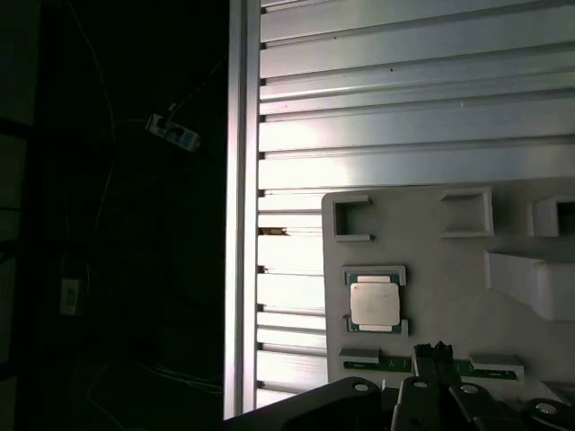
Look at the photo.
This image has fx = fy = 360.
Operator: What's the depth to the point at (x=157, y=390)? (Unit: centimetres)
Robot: Estimated at 130.3 centimetres.
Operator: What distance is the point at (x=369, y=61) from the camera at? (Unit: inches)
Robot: Approximately 13.3 inches.
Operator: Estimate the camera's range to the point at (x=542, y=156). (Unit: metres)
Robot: It's about 0.285 metres away.
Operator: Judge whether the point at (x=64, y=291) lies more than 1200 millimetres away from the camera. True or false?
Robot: True.
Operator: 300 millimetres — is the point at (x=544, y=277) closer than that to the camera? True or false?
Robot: True.
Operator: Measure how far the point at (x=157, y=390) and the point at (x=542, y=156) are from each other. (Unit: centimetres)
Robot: Close to 139.7 centimetres.
